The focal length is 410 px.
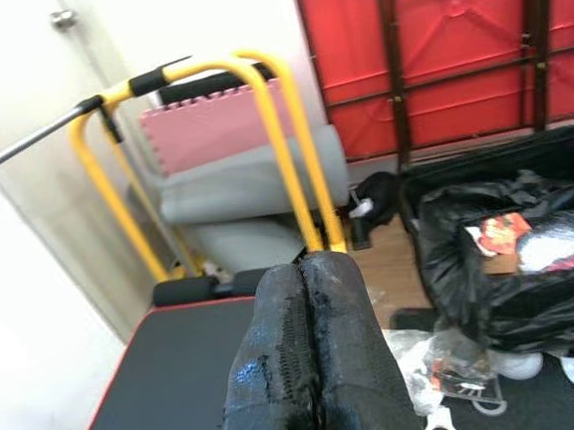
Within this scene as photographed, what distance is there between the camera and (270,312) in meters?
0.08

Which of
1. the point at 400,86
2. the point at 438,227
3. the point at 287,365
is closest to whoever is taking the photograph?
the point at 287,365

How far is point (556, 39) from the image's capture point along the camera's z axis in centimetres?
113.4

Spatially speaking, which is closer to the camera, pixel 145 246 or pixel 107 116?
pixel 107 116

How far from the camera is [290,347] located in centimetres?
6.9

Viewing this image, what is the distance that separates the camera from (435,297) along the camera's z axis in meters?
0.87

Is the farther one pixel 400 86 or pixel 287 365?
pixel 400 86

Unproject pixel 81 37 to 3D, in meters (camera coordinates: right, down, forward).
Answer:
(-0.683, -0.591, 1.312)

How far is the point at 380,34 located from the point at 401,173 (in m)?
0.43

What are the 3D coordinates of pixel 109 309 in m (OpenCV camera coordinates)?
(-0.495, 0.263, 1.126)

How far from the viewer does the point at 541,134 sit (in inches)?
40.60

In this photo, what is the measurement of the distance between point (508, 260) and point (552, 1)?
694mm

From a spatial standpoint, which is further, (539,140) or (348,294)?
(539,140)

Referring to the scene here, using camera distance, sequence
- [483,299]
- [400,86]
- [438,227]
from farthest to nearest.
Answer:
1. [400,86]
2. [438,227]
3. [483,299]

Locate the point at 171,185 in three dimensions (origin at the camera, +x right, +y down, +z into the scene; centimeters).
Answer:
(-35.7, -9.3, 125.3)

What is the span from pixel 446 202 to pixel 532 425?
525mm

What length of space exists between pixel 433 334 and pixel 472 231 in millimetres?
279

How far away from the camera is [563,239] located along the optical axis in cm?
96.8

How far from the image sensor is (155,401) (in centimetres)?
53.8

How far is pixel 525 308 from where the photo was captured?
0.85 meters

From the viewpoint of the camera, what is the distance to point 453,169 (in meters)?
1.07

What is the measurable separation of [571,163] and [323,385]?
4.006 feet
